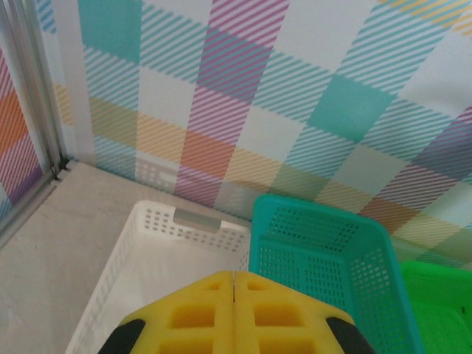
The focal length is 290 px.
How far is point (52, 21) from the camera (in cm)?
40.2
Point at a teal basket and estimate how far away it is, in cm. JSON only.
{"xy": [333, 254], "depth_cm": 59.3}
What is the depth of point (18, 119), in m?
0.481
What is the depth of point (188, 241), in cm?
52.7
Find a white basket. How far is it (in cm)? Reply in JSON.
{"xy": [159, 256], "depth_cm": 50.3}
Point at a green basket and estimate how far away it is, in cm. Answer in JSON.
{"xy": [439, 290], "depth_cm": 55.9}
